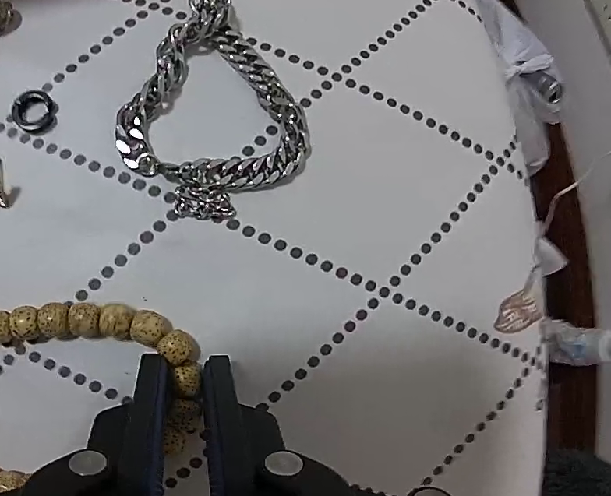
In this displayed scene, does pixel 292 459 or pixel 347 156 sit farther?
pixel 347 156

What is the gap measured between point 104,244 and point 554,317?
67.6 cm

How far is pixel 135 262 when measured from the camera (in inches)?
4.97

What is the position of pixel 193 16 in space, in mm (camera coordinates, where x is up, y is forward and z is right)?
(74, 138, -32)

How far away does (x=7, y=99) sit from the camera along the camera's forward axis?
122mm

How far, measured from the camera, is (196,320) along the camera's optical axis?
0.128m

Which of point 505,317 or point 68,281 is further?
point 505,317

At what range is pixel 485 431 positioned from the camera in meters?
0.145

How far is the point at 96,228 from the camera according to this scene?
125 millimetres

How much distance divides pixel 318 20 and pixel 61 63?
0.085 meters

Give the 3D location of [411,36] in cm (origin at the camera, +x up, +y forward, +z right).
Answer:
(7.3, 15.7, 4.1)

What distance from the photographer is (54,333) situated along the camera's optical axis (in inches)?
4.59

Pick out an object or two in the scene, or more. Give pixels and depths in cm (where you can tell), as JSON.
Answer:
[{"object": "table", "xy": [381, 45], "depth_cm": 15.3}, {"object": "bead bracelet", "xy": [47, 322]}, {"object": "chain bracelet", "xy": [218, 108]}]

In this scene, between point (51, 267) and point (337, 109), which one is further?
point (337, 109)

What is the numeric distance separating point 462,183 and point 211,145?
82 millimetres

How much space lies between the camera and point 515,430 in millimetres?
148

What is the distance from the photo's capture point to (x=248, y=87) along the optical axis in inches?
5.52

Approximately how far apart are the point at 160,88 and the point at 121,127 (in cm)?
1.7
